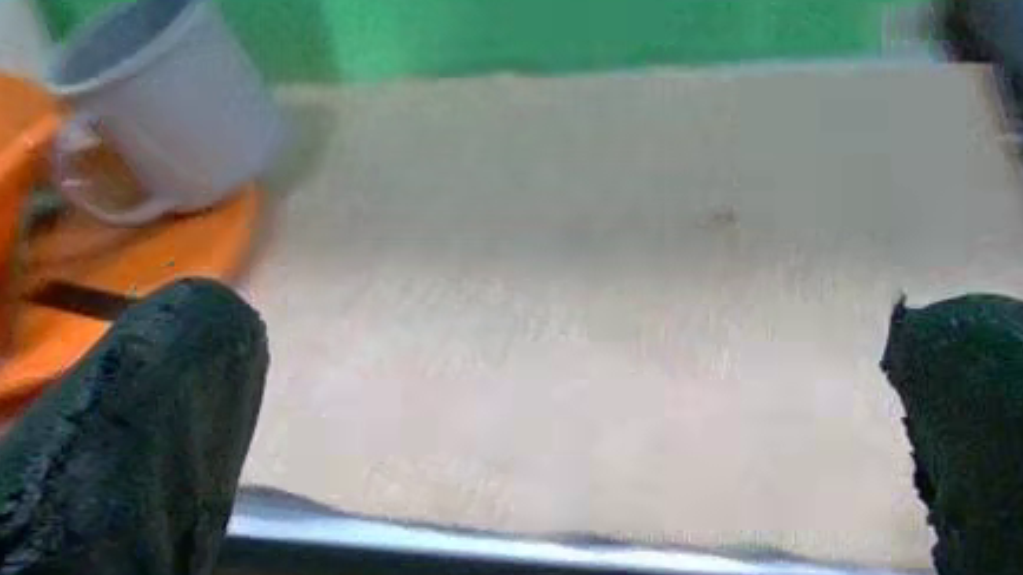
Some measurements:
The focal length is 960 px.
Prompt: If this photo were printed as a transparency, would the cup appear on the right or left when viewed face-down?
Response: right

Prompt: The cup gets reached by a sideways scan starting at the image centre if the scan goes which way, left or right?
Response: left

